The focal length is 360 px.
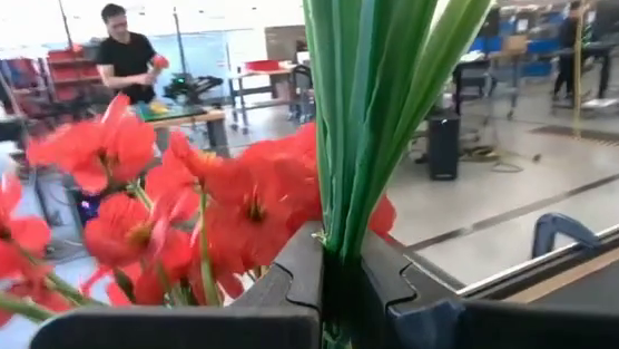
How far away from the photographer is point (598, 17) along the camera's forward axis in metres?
4.403

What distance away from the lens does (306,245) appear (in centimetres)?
8.3

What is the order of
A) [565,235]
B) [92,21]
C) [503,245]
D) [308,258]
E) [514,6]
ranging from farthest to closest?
[514,6], [92,21], [503,245], [565,235], [308,258]

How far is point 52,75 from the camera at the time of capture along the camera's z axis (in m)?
2.971

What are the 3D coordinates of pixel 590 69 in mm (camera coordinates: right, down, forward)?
(3488, -1300, 4547)

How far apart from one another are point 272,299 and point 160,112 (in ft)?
11.389

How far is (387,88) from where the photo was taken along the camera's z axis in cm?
7.7

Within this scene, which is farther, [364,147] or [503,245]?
[503,245]

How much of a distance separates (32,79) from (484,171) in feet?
13.828

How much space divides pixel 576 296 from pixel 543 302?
0.155 ft

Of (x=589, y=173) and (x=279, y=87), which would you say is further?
(x=279, y=87)

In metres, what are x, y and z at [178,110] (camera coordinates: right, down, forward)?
(-1.177, -0.570, 3.205)

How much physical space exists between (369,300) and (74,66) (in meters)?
3.740

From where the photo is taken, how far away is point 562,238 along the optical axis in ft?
2.076

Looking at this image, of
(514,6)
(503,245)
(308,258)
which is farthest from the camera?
(514,6)

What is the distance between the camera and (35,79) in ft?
9.516

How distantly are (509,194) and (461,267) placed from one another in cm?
123.4

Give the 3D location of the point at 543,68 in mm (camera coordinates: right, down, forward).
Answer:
(3017, -1364, 4705)

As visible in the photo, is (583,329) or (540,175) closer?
(583,329)

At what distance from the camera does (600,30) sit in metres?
4.429

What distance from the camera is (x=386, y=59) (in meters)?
0.076

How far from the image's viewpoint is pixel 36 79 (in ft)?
9.523

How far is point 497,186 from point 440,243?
1168 mm
